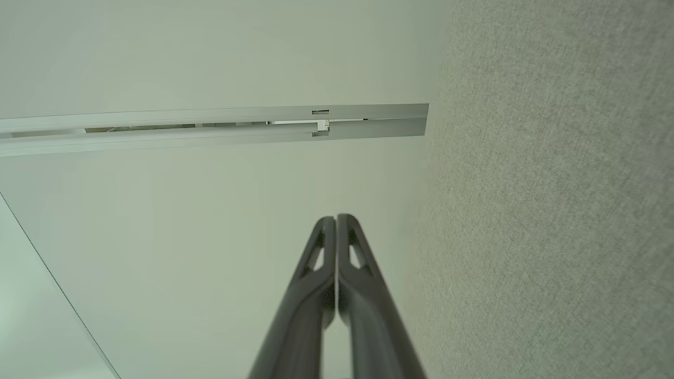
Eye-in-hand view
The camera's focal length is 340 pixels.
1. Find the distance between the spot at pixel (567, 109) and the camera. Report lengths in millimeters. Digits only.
175
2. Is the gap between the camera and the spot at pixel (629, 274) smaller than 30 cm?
Yep
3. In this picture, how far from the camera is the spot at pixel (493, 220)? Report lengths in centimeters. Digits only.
24.5
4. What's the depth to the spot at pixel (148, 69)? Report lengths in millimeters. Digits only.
637
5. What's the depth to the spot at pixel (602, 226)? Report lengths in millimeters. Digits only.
156
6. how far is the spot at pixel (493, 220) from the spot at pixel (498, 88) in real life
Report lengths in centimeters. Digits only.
9.1
